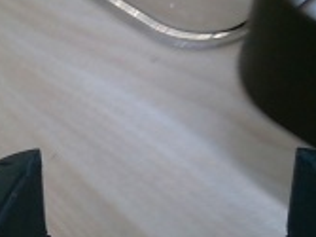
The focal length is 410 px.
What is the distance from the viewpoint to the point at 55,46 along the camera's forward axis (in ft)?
0.733

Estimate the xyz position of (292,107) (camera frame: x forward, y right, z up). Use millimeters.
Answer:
(182, 58, 5)

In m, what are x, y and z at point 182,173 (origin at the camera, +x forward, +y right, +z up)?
(0.181, 0.011, -0.024)

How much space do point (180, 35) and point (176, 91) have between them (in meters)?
0.039

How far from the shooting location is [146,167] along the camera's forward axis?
18.2cm

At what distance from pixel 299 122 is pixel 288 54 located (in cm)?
3.4

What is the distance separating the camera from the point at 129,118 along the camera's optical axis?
197 mm

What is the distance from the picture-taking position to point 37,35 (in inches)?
8.99

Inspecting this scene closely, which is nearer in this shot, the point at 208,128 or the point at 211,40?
the point at 208,128

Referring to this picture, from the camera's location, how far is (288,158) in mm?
187

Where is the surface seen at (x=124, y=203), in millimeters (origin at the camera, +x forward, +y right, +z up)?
(172, -15, -36)

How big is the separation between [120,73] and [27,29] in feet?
0.206

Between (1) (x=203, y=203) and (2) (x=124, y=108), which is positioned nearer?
(1) (x=203, y=203)

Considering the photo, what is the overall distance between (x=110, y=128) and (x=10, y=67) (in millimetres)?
67

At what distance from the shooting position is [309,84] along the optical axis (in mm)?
167

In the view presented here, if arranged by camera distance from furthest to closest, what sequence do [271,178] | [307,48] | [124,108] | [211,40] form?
[211,40], [124,108], [271,178], [307,48]

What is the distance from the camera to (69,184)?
0.176m

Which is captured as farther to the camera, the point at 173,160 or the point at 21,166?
the point at 173,160

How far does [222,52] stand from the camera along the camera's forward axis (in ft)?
0.730

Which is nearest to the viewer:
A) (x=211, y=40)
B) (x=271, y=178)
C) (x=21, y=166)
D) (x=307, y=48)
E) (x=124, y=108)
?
(x=21, y=166)

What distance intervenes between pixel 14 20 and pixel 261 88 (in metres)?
0.144

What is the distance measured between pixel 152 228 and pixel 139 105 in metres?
0.063

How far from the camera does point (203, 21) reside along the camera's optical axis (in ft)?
0.774
